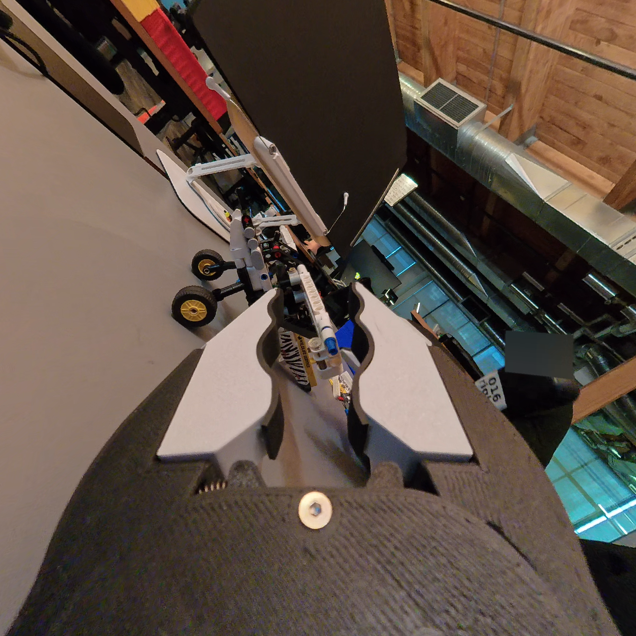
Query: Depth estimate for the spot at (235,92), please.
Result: Around 12.3 in.
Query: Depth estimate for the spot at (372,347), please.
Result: Around 3.7 in.
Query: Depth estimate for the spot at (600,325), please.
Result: Around 135.1 in.
